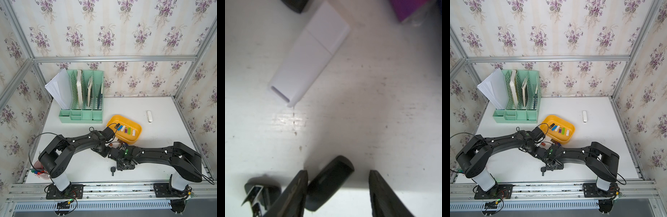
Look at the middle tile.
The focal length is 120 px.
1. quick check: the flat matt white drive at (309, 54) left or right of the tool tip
Easy: left.
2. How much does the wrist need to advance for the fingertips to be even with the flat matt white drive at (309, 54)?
Estimated 1.0 cm.
